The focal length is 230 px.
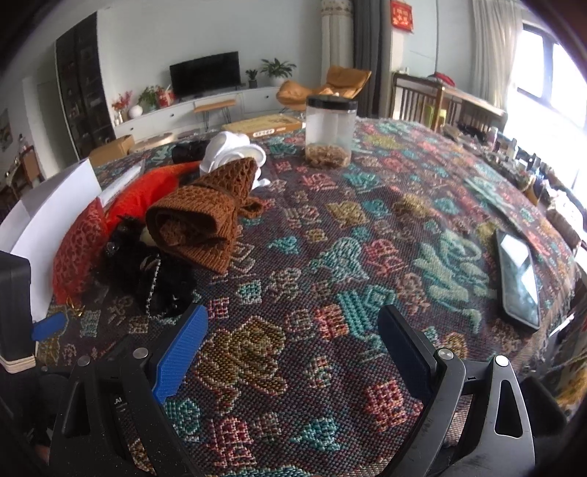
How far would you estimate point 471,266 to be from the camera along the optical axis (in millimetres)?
202

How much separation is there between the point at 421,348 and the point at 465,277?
18.9cm

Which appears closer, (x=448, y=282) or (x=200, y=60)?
(x=448, y=282)

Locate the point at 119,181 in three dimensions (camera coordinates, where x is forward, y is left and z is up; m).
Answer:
(0.250, 0.245, 0.088)

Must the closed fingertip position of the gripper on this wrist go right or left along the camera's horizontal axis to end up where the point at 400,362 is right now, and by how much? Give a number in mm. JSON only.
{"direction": "right", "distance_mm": 46}

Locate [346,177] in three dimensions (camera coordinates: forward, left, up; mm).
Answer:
(334, -87, 101)

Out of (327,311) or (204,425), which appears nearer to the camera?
(204,425)

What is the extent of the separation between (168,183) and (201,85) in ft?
9.172

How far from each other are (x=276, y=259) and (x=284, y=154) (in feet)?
0.843

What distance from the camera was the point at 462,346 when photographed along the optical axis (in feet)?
0.465

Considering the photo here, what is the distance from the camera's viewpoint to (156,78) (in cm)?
191.2

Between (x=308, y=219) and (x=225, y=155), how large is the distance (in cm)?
12.2

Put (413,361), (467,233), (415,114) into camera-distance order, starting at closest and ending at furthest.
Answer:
(413,361) → (467,233) → (415,114)

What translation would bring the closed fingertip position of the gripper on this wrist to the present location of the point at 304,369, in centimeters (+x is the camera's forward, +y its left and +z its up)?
(1.7, -0.9, -5.5)

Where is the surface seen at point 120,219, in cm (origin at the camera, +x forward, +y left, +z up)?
(20.7, 19.4, 2.7)

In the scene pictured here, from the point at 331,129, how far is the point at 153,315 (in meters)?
0.342

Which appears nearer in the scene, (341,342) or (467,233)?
(341,342)

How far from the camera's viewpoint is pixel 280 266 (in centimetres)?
21.9

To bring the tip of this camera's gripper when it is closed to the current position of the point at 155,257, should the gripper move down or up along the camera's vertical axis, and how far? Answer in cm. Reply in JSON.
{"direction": "up", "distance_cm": 2.3}

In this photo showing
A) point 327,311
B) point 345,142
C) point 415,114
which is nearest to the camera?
point 327,311

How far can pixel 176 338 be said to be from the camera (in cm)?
7.7

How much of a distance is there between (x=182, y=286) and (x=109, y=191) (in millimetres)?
202

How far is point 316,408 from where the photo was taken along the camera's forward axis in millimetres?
125

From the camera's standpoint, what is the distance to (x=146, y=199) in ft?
0.791

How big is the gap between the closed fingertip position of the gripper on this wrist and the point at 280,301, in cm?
6.5

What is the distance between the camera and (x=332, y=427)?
0.114 metres

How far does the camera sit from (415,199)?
0.939 feet
